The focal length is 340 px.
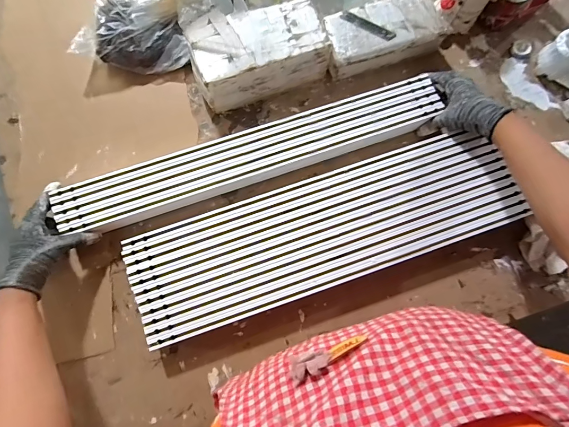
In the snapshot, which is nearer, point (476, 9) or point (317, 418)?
point (317, 418)

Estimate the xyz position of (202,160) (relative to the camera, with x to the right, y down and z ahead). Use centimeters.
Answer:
(-15.0, -9.7, 60.4)

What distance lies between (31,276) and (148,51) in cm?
41.3

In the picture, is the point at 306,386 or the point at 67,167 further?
the point at 67,167

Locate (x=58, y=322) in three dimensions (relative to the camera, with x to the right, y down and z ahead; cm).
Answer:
(-36.7, 17.6, 54.3)

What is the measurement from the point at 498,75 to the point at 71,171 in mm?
798

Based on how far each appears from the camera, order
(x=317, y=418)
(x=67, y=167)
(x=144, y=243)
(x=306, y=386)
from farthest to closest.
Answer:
(x=67, y=167) → (x=144, y=243) → (x=306, y=386) → (x=317, y=418)

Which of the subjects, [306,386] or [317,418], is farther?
[306,386]

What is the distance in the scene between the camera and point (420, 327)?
27.1cm

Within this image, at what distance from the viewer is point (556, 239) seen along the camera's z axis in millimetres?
413

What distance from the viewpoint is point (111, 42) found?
558 millimetres

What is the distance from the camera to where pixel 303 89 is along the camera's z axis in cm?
62.4

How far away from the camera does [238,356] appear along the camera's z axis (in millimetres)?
553

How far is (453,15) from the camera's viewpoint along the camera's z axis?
0.623 m

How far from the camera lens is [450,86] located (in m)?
0.567

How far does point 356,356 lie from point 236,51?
0.472 meters

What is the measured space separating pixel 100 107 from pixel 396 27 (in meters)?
0.553

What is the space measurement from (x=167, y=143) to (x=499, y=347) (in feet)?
1.815

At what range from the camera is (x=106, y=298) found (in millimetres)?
551

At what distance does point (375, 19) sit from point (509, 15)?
0.260 meters

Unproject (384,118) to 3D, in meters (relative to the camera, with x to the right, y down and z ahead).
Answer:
(0.178, -0.172, 0.602)

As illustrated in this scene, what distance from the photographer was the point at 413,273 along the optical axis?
1.893 feet

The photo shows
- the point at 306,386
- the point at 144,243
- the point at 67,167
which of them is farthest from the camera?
the point at 67,167
